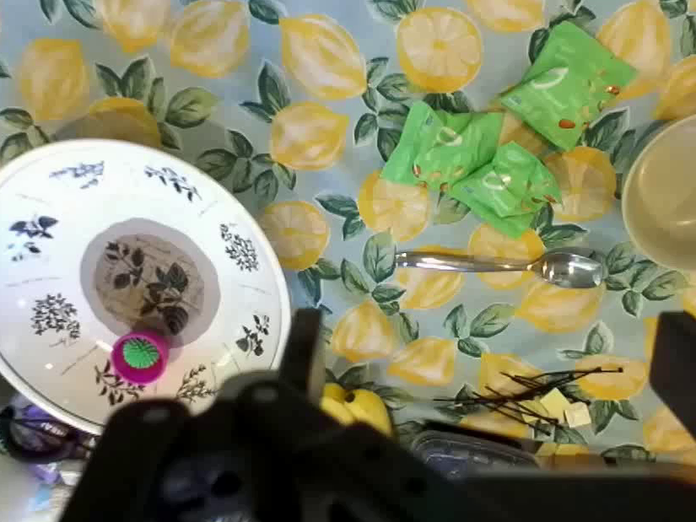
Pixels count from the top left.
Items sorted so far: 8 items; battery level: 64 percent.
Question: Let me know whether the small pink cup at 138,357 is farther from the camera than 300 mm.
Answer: Yes.

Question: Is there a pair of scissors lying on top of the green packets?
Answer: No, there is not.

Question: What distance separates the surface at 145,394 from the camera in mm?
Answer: 712

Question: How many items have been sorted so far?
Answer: So far, 8 items have been sorted.

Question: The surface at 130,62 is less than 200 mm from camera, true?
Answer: No.

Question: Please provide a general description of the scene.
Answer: The photo shows a table covered with a fruit-patterned cloth, viewed from above, with dark gripper parts in the foreground. A large white bowl with dark plant motifs stands on the left and holds a small pink object with a green centre. Shiny green packets, a metal spoon, a pale bowl and some thin dark sticks lie towards the right.

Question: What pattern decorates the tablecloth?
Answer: The tablecloth is printed with yellow lemons and green leaves on a pale blue-grey background.

